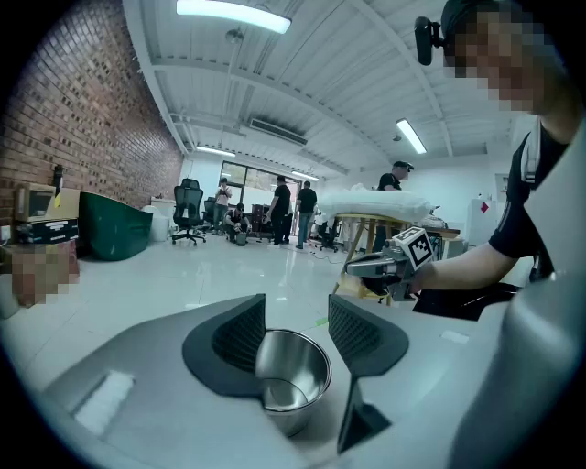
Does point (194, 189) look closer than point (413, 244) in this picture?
No

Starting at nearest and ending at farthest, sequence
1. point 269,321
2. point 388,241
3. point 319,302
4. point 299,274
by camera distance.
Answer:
point 388,241, point 269,321, point 319,302, point 299,274

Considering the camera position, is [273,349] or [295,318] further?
[295,318]

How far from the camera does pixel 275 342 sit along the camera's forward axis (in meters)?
0.348

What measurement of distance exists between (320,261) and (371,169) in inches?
147.91

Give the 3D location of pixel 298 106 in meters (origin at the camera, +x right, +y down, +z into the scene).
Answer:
(0.059, -2.386, 2.155)

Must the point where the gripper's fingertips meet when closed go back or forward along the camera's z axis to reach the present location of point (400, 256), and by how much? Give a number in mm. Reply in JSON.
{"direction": "forward", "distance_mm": 140}

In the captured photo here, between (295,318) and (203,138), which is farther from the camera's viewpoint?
(203,138)

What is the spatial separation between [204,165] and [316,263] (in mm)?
4913

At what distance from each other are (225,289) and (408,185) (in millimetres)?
4533

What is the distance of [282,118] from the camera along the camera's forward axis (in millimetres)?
2588

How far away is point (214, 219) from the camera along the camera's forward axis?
144.81 inches

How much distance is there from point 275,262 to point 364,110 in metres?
3.021

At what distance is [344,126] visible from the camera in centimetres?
218.8

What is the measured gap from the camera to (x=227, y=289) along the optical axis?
106.3 cm

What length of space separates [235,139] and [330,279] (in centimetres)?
451.6

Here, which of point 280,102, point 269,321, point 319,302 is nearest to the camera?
point 269,321

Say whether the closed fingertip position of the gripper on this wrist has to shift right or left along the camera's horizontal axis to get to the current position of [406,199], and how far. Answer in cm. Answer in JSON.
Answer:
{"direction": "right", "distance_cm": 46.4}

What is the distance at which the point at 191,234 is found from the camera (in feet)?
7.550

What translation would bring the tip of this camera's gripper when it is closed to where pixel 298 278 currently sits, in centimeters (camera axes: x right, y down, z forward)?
(3.8, 51.8, 143.2)

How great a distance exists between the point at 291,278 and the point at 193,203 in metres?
2.086

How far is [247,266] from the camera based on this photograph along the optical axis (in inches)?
67.02

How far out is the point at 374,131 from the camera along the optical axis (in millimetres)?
2311

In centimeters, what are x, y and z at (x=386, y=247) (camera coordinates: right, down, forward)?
(22.6, 4.5, 30.2)

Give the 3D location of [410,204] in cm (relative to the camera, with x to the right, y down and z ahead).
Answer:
(48.2, -10.4, 47.3)

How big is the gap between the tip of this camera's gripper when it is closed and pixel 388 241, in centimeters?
29.0

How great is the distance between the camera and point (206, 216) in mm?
4035
